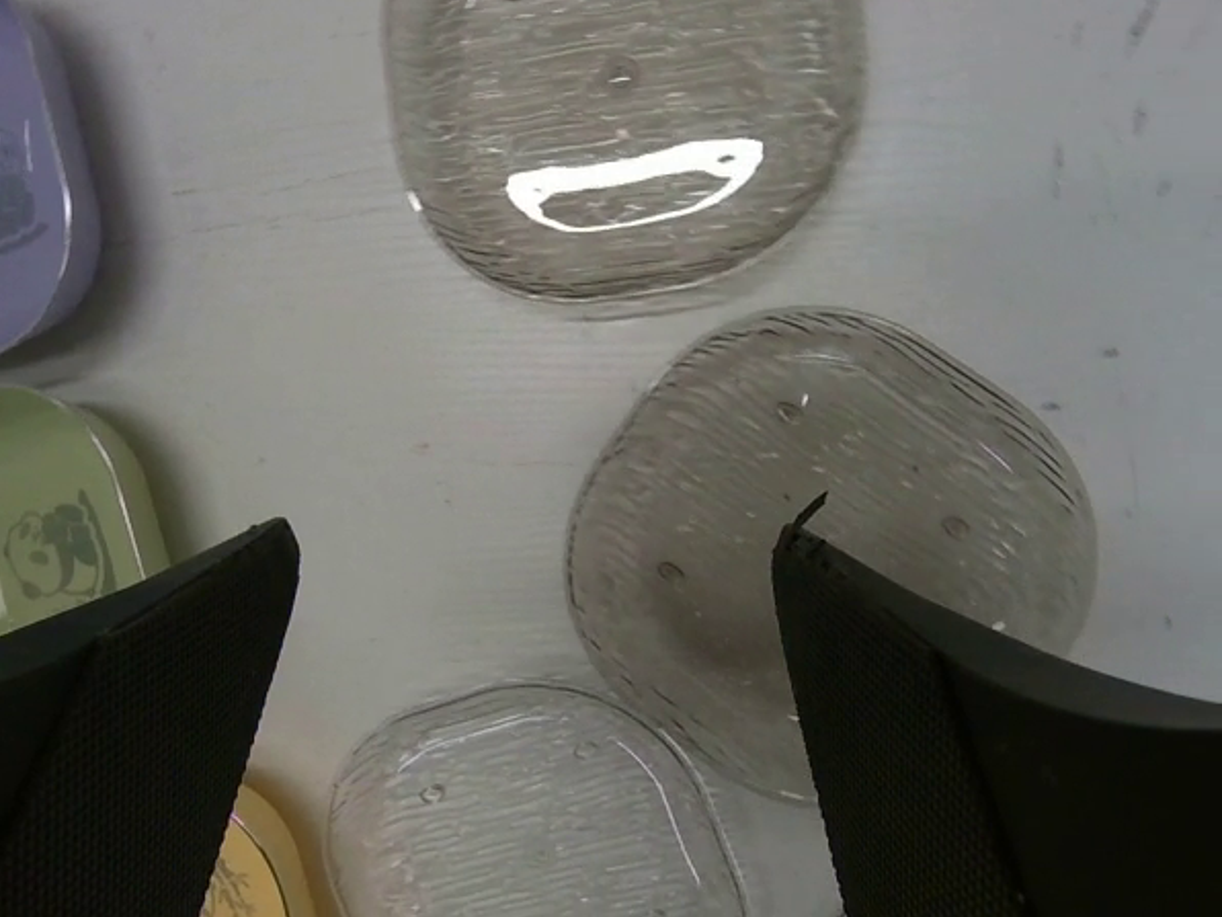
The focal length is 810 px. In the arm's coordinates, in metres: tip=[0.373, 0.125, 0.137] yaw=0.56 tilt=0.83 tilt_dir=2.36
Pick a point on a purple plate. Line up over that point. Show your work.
Purple plate: pixel (3, 214)
Where the gripper would land: (634, 474)
Offset right in the picture ≈ -0.250 m
Offset up in the picture ≈ 0.093 m
Picture right, in the arm's axes = (cos(yaw), sin(yaw)) = (cos(0.56), sin(0.56)) = (0.847, 0.531)
Picture up, in the arm's axes = (-sin(yaw), cos(yaw)) = (-0.531, 0.847)
Move = offset right × picture right + offset up × picture up = -0.250 × (0.847, 0.531) + 0.093 × (-0.531, 0.847) = (-0.261, -0.054) m
Goal = tip + move = (0.373, 0.125) + (-0.261, -0.054) = (0.112, 0.071) m
Length of the move = √((-0.261)² + (-0.054)²) = 0.267 m
Lined up to begin with (within 0.02 m)? 0.267 ≥ 0.02, so no
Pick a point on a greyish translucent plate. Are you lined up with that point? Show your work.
Greyish translucent plate: pixel (796, 405)
Where the gripper would land: (634, 474)
Offset right in the picture ≈ 0.051 m
Offset up in the picture ≈ 0.023 m
Picture right, in the arm's axes = (cos(yaw), sin(yaw)) = (cos(0.56), sin(0.56)) = (0.847, 0.531)
Picture up, in the arm's axes = (-sin(yaw), cos(yaw)) = (-0.531, 0.847)
Move = offset right × picture right + offset up × picture up = 0.051 × (0.847, 0.531) + 0.023 × (-0.531, 0.847) = (0.031, 0.047) m
Goal = tip + move = (0.373, 0.125) + (0.031, 0.047) = (0.404, 0.172) m
Length of the move = √(0.031² + 0.047²) = 0.056 m
Lined up (within 0.02 m)? 0.056 ≥ 0.02, so no
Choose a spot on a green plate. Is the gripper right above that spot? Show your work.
Green plate: pixel (35, 524)
Where the gripper would land: (634, 474)
Offset right in the picture ≈ -0.246 m
Offset up in the picture ≈ -0.031 m
Picture right, in the arm's axes = (cos(yaw), sin(yaw)) = (cos(0.56), sin(0.56)) = (0.847, 0.531)
Picture up, in the arm's axes = (-sin(yaw), cos(yaw)) = (-0.531, 0.847)
Move = offset right × picture right + offset up × picture up = -0.246 × (0.847, 0.531) + (-0.031) × (-0.531, 0.847) = (-0.192, -0.157) m
Goal = tip + move = (0.373, 0.125) + (-0.192, -0.157) = (0.181, -0.032) m
Length of the move = √((-0.192)² + (-0.157)²) = 0.248 m
Lined up (within 0.02 m)? 0.248 ≥ 0.02, so no
